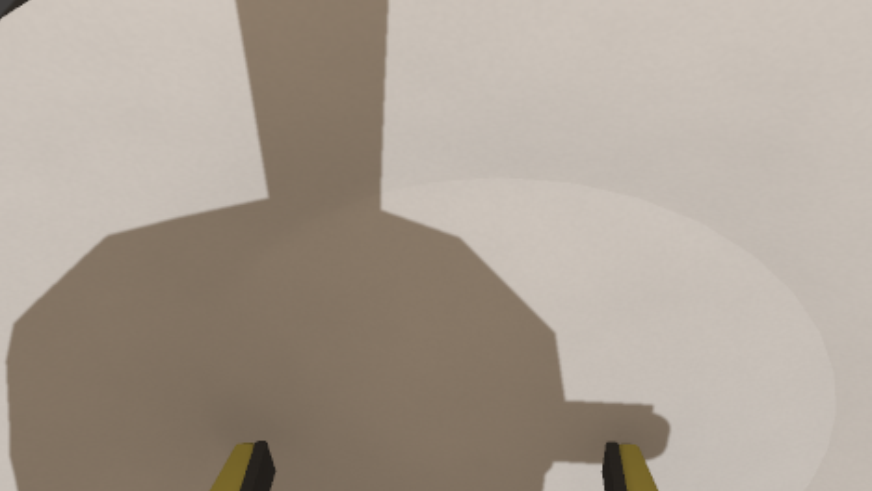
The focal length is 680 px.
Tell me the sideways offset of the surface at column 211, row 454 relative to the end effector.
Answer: My estimate is 4.5 cm to the left.
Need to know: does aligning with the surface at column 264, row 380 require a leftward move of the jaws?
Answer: yes
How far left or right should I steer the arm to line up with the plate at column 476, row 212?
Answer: 0.7 cm to the right, more or less.
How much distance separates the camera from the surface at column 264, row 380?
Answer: Depth: 12.1 cm.
